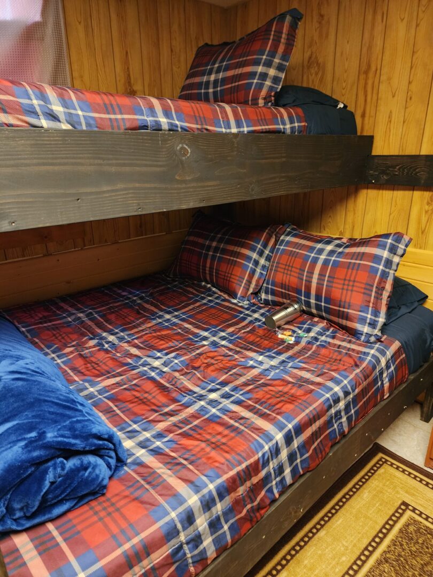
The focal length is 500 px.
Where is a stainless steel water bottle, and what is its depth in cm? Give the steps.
Location: (283, 315)
Opposite edges: (265, 324), (300, 305)
Apparent size = √((300 - 265)² + (324 - 305)²) = 40 px
Real size ≈ 18.5 cm
Distance from the camera = focal length · real size / apparent size = 500 · 18.5 / 40 = 231.2 cm
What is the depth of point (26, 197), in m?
1.522
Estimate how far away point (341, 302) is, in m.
2.271
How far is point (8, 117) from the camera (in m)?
1.530
